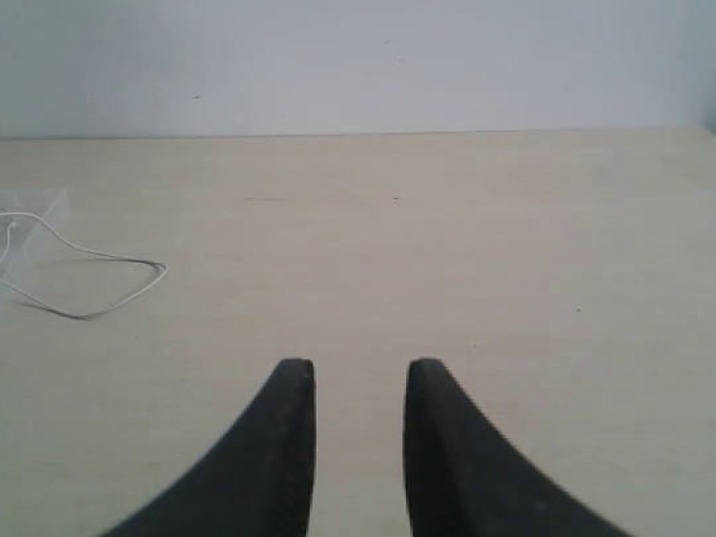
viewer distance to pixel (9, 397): 14.9 inches
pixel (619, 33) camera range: 25.1 inches
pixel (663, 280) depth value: 18.7 inches
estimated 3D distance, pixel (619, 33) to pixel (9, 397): 23.9 inches
